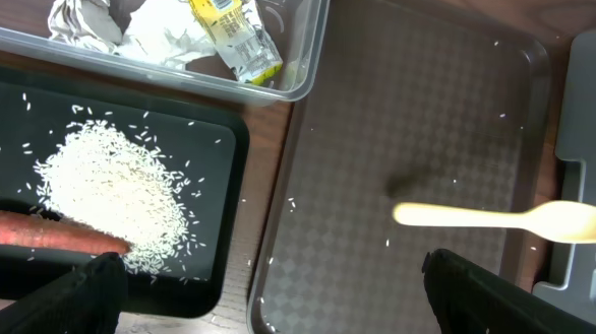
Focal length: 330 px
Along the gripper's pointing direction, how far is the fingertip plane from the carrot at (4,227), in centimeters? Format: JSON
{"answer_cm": 15.2}
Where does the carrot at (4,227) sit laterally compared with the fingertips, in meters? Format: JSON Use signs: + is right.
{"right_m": -0.230}
